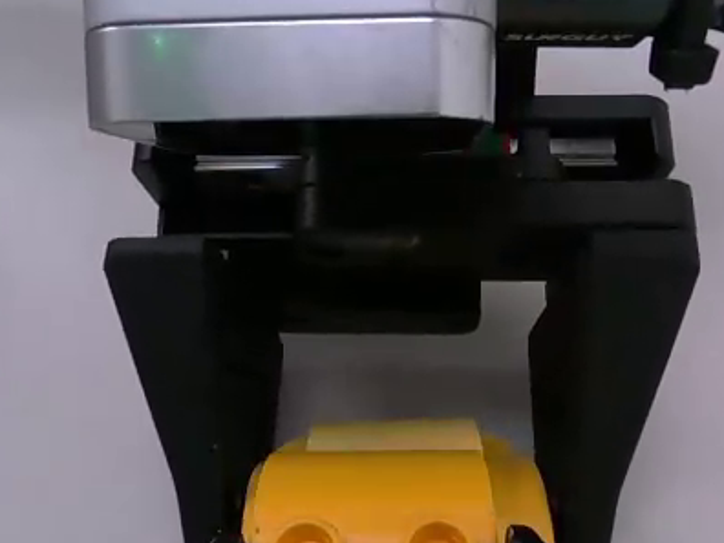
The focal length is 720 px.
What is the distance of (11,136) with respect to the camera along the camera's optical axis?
0.28 m

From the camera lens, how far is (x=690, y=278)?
4.71 inches

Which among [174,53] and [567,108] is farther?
[567,108]

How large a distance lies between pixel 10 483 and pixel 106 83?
128mm

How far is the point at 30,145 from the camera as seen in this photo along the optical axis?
277 mm

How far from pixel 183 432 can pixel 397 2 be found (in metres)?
0.09

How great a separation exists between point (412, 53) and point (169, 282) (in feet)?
0.23

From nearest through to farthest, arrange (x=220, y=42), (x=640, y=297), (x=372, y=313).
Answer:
(x=220, y=42) → (x=640, y=297) → (x=372, y=313)

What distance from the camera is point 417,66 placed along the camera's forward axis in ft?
0.24

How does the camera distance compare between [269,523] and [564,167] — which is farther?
[564,167]

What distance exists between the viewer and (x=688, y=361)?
0.19 m

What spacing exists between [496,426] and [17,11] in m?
0.33

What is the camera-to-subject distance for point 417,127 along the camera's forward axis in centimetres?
8.1

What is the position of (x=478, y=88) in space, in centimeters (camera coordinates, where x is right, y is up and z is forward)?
(1.2, 1.9, 7.6)

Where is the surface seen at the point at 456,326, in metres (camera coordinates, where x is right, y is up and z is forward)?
(0.023, -0.014, 0.175)

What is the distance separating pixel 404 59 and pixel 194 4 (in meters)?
0.02

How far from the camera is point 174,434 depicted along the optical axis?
12.9cm

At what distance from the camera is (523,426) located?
0.18m

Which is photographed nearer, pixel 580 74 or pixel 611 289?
pixel 611 289

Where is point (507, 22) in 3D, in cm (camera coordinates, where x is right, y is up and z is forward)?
(1.9, 3.2, 9.4)

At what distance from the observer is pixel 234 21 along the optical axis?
76 millimetres

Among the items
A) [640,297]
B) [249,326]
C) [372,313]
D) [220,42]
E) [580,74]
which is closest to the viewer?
[220,42]

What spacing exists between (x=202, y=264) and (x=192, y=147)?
1.49 inches
